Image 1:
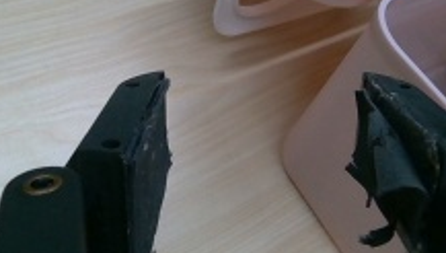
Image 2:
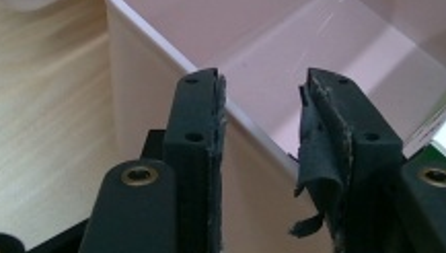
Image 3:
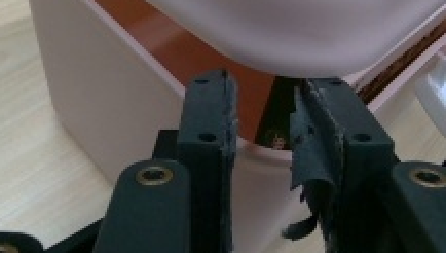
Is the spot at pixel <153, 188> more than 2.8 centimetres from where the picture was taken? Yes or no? yes
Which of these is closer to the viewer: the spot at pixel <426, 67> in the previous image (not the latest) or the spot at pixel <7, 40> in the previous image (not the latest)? the spot at pixel <7, 40> in the previous image (not the latest)
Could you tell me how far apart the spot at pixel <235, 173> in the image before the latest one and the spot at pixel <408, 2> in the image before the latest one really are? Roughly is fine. 23 centimetres
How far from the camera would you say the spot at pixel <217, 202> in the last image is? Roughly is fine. 8 centimetres
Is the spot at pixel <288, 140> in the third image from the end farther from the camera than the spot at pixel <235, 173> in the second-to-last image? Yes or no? yes
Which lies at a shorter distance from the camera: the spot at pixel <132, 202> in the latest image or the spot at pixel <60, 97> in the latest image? the spot at pixel <132, 202> in the latest image
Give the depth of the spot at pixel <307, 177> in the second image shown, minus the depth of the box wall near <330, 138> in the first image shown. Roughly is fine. -15 centimetres
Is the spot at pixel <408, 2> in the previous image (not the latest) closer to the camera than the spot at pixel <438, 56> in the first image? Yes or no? yes
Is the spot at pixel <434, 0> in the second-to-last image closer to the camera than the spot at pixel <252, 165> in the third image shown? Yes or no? no
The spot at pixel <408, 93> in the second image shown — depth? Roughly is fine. 28 centimetres
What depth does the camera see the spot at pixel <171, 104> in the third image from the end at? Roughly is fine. 28 centimetres
